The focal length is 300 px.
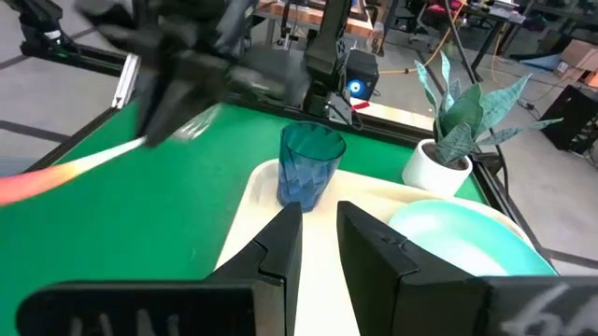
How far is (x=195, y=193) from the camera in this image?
455 millimetres

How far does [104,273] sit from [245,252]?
353mm

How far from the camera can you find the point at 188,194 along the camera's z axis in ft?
1.476

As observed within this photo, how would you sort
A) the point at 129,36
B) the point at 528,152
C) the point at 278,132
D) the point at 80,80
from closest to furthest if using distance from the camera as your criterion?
the point at 129,36, the point at 278,132, the point at 80,80, the point at 528,152

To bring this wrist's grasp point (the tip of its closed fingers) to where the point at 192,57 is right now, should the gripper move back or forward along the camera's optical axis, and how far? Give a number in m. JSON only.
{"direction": "forward", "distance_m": 0.095}

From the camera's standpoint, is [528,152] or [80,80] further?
[528,152]

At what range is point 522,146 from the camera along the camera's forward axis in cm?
276.8

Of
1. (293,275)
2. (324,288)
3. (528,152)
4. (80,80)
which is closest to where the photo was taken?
(293,275)

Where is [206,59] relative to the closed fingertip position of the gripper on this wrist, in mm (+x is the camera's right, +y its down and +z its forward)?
(-74, -93, 101)

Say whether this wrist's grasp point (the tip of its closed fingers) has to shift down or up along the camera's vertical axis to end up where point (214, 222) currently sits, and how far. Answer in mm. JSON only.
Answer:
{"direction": "down", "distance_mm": 58}

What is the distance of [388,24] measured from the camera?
14.291 feet

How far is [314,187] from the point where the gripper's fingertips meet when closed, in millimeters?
311

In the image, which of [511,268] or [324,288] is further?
[511,268]

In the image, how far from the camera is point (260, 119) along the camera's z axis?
0.649m

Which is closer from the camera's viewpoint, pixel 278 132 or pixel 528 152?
pixel 278 132

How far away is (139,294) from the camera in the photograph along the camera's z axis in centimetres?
3.5

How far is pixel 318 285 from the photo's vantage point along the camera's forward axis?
0.376m

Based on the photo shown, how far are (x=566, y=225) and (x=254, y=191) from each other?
7.905 feet

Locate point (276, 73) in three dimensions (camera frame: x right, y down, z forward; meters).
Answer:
(-0.016, -0.072, 0.236)

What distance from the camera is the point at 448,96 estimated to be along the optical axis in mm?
460

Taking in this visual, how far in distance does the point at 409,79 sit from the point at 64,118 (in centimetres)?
322.4

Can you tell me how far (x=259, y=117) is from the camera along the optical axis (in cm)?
65.5

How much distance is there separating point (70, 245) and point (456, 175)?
55.9 centimetres

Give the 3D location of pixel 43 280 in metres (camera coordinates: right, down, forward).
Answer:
(-0.268, 0.120, 0.318)

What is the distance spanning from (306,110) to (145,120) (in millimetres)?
479

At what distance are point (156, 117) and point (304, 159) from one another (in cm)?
19.8

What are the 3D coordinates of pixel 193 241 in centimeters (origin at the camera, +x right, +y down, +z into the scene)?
(-13.3, 9.6, 39.2)
